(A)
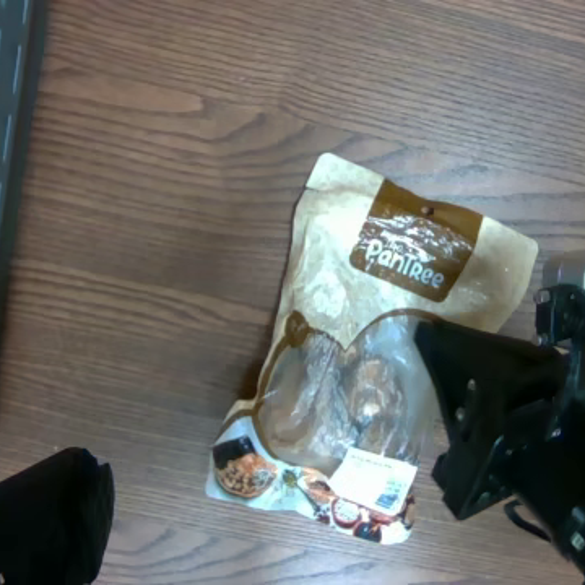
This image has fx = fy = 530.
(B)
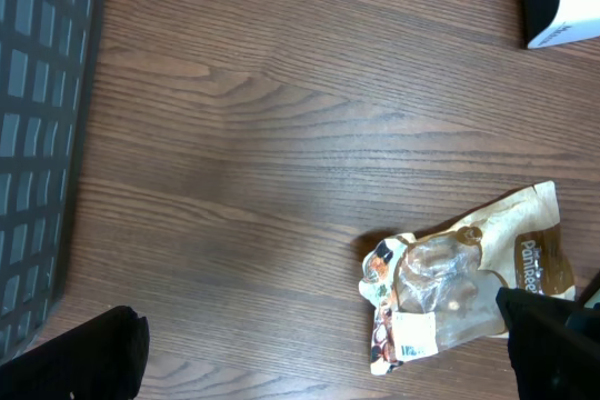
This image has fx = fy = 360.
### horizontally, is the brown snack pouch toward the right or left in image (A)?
right

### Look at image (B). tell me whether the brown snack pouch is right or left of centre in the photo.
right

